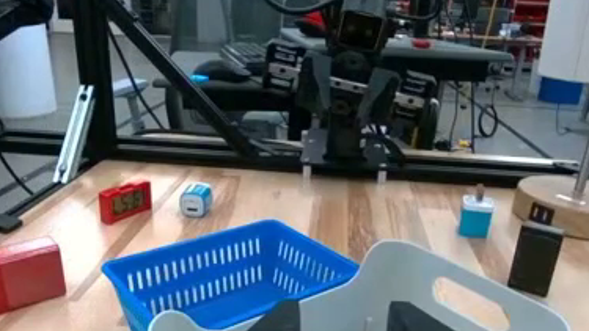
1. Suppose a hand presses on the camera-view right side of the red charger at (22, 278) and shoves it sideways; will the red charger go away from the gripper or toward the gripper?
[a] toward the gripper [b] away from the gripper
b
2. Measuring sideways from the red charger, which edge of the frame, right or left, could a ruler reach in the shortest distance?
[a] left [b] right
a
